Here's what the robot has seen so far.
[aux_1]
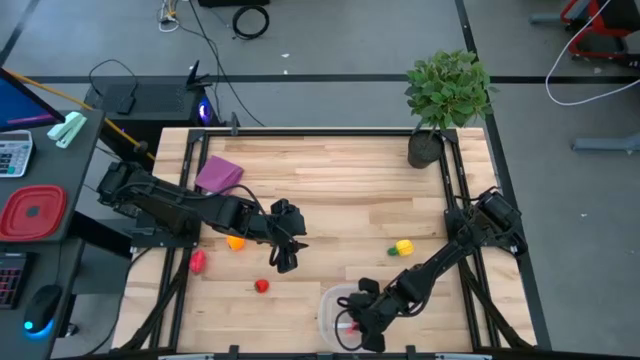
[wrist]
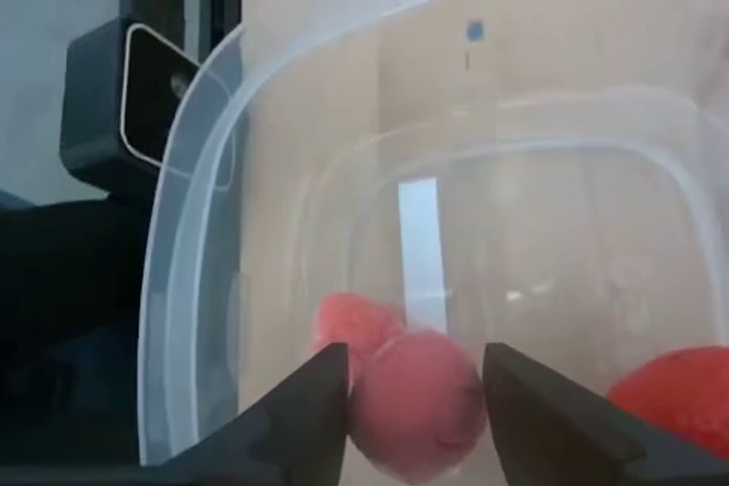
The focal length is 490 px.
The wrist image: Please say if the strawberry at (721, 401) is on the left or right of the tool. right
